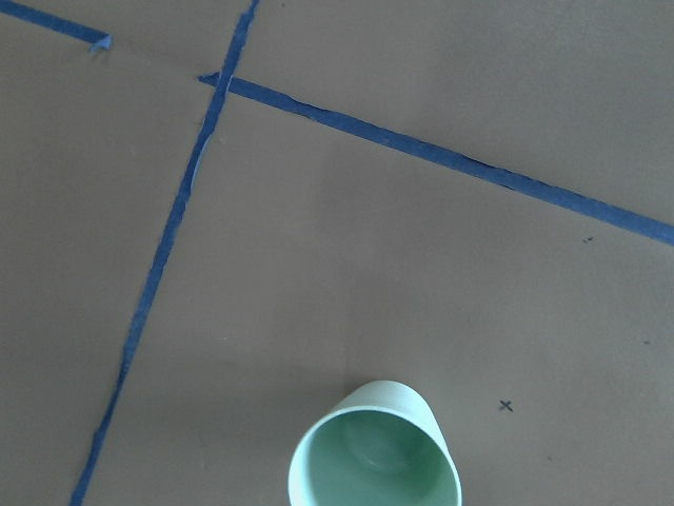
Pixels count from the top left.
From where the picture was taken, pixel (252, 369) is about 314 millimetres away.
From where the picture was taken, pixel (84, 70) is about 337 millimetres away.
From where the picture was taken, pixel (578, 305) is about 277 millimetres away.
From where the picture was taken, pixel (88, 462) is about 337 millimetres away.
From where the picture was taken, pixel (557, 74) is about 278 millimetres away.
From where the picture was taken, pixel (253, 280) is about 314 millimetres away.
